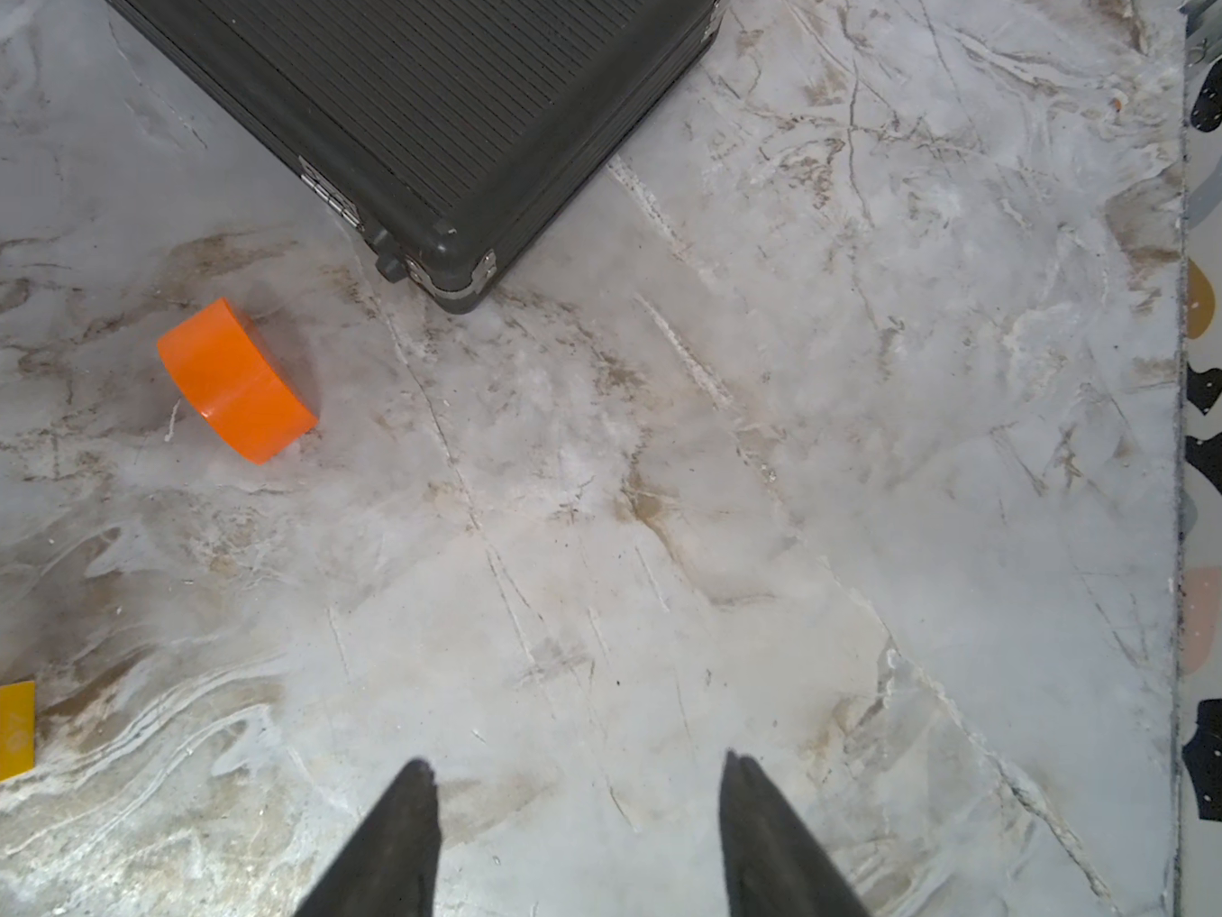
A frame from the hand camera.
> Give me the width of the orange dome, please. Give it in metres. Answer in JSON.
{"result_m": 0.032}
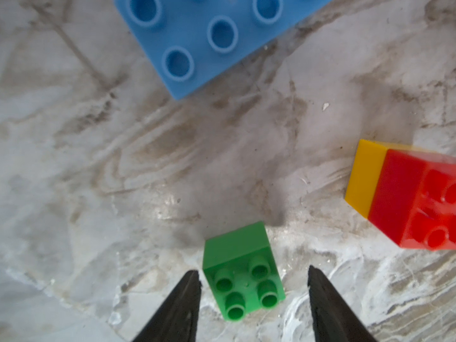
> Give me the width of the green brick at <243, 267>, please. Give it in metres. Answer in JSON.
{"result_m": 0.030}
